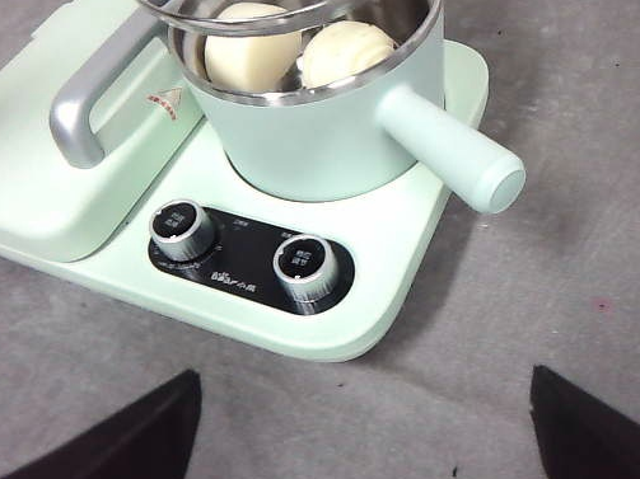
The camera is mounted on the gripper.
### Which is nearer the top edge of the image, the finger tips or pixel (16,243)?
pixel (16,243)

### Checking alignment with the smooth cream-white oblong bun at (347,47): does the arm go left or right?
left

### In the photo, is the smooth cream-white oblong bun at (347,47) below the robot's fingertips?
no

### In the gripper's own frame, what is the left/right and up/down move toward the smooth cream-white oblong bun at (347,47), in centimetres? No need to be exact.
left: 1, up: 6

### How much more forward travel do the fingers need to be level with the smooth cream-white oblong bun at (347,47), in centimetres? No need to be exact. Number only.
24

